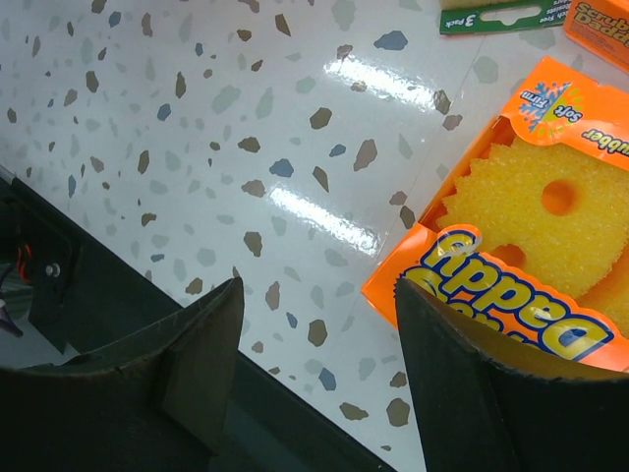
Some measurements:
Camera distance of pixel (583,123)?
Its depth is about 15.0 cm.
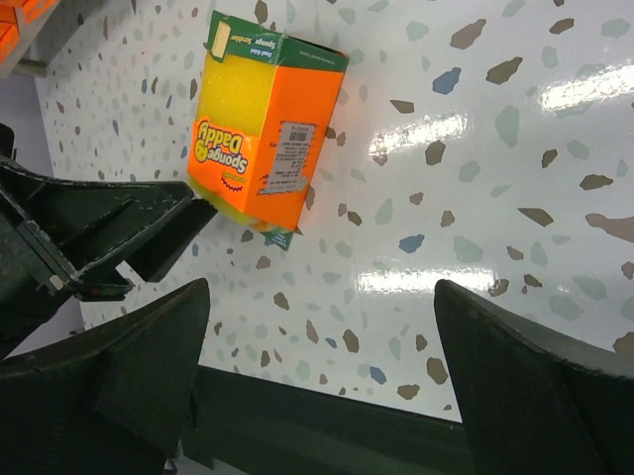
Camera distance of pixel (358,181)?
Its depth is about 27.9 cm.
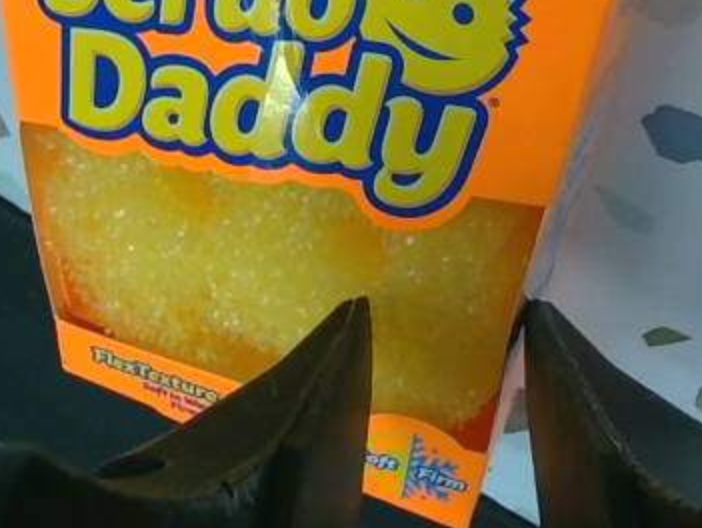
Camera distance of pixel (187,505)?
Its depth is about 4.8 cm.
